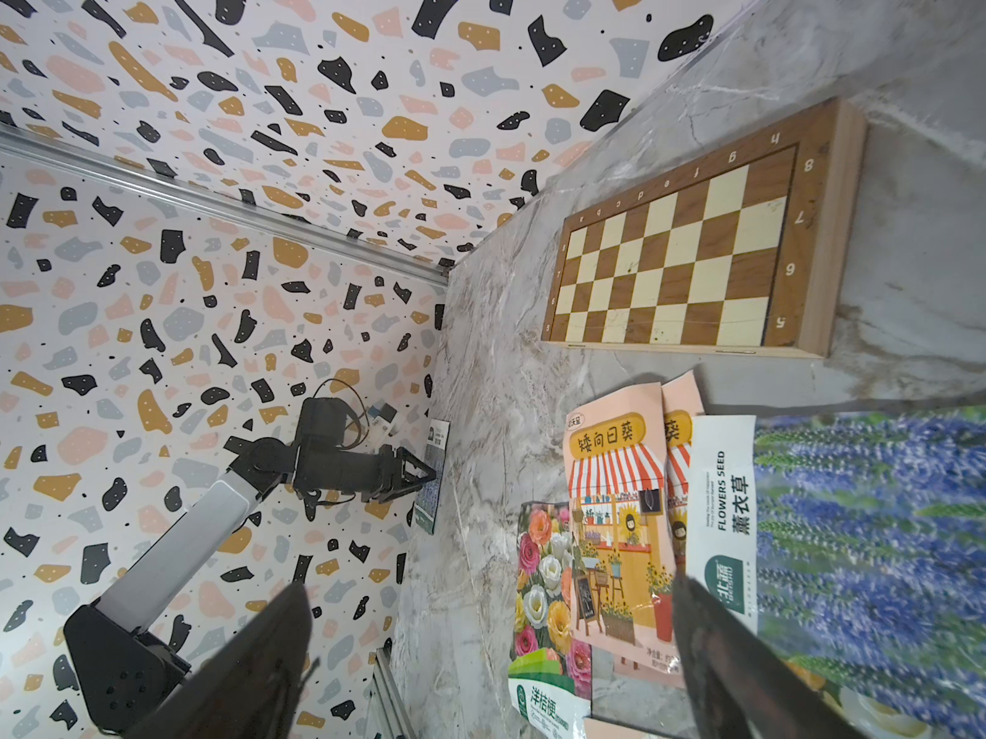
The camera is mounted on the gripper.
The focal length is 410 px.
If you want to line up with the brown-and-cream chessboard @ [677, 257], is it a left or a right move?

right

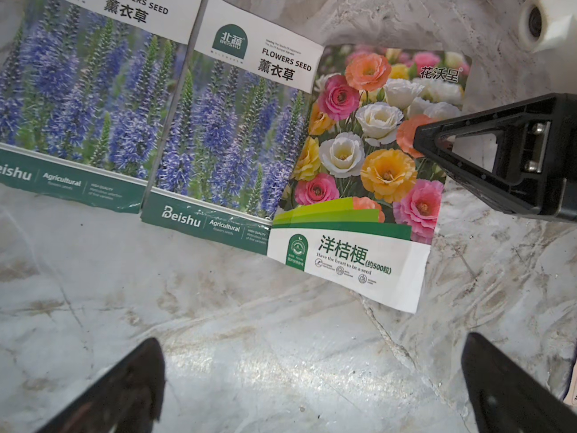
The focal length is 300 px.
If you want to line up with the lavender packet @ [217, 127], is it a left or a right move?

left

